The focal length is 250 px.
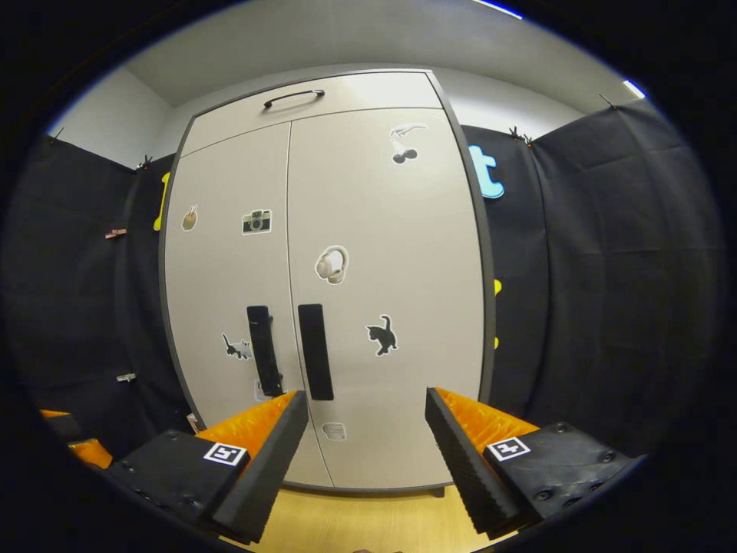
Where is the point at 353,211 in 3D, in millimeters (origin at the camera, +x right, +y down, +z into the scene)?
(-19, -95, 308)

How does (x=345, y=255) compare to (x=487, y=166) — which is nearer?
(x=345, y=255)

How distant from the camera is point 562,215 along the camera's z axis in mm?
673

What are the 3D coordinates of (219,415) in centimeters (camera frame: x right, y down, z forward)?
(-27.8, 29.2, 32.5)

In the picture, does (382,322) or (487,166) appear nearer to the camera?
(382,322)

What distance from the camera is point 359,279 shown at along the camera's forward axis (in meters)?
0.306

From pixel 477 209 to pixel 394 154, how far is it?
0.466 feet

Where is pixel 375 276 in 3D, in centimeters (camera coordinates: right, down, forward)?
(0.9, 0.1, 30.5)

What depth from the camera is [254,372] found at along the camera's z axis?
317mm

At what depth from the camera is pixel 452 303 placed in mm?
298

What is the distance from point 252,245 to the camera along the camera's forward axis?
0.315m

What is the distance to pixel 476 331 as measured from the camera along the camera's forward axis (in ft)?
0.968

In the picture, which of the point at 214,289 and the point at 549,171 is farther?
the point at 549,171

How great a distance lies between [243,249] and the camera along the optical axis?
1.037 ft

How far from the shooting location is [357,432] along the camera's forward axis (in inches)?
12.06

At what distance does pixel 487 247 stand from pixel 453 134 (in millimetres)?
202

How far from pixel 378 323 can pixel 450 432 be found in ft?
0.711

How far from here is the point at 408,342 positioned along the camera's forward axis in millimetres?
301

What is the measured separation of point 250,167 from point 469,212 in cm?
33.4

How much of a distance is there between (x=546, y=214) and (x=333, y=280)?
909mm

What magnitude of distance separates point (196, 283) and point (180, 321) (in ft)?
0.274
